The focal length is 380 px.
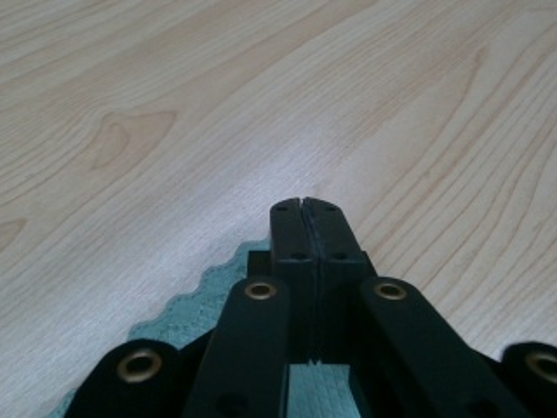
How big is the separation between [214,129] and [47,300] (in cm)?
8.3

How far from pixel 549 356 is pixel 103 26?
7.62 inches

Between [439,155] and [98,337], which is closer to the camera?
[98,337]

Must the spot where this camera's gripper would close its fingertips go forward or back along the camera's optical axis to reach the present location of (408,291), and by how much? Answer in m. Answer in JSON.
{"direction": "back", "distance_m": 0.039}

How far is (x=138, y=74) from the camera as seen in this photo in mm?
157

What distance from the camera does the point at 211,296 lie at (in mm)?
115

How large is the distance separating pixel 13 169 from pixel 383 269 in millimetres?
136

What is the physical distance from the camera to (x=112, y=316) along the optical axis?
114mm

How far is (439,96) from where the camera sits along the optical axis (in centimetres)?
16.6

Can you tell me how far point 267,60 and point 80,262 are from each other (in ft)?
0.368

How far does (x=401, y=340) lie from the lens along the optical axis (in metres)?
0.060

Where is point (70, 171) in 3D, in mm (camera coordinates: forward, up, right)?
(134, 14, -76)

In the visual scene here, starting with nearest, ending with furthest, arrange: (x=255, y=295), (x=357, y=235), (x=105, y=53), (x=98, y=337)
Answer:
(x=255, y=295), (x=98, y=337), (x=357, y=235), (x=105, y=53)

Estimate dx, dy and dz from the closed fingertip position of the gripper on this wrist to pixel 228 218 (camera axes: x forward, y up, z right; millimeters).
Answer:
(18, 4, -23)

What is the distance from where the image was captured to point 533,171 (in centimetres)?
15.2

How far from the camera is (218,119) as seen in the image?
5.92 inches

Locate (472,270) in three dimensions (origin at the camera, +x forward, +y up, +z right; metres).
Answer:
(0.131, -0.021, 0.066)

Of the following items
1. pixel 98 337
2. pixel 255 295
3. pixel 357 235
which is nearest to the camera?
pixel 255 295

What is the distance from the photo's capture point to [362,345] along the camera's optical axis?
2.88 inches

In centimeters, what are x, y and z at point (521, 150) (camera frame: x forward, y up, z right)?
(15.7, 2.4, 9.9)

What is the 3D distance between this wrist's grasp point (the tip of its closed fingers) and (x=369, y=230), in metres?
0.034

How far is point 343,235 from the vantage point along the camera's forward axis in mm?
91

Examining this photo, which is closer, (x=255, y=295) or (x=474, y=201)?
(x=255, y=295)

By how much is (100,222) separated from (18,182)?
0.035 metres

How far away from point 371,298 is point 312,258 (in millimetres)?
16

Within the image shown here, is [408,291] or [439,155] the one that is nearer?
[408,291]

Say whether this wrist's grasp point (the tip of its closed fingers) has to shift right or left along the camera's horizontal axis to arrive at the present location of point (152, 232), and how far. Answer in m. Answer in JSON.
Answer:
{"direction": "left", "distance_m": 0.048}
